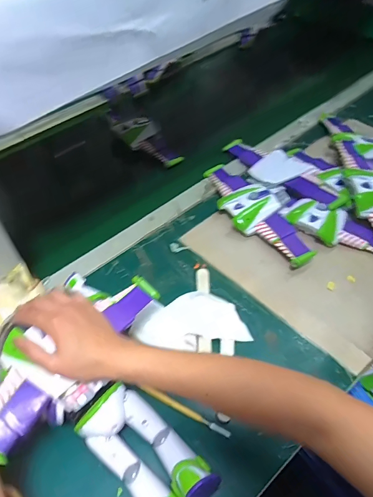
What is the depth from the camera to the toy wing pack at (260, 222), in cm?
64.4
